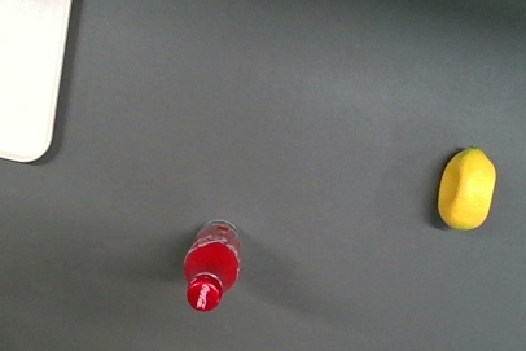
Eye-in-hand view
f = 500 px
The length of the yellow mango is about 8.6 cm.
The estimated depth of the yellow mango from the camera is 50.1 cm.
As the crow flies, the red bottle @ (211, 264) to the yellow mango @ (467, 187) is 27.5 cm.
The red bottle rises 18.8 cm from the work surface.
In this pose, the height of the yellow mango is 5.0 cm.
